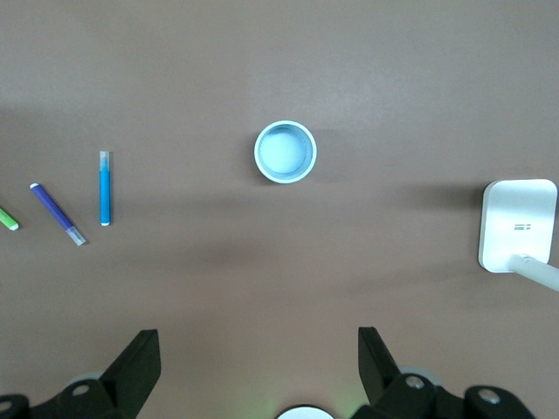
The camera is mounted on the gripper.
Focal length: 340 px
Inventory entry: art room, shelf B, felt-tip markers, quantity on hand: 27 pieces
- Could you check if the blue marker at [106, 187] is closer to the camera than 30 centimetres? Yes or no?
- No.
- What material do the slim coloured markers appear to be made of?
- Plastic
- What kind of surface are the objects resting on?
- A plain, smooth greyish-brown surface, like a tabletop
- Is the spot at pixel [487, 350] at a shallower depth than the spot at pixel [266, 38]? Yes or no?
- No.
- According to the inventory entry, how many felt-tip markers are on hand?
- There are 27 pieces on hand.
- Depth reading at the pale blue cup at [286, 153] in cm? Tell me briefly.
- 57.6 centimetres or so.
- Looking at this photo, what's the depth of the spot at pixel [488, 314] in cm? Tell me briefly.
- Roughly 64.0 centimetres.
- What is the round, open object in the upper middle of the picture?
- A pale blue cup or bowl
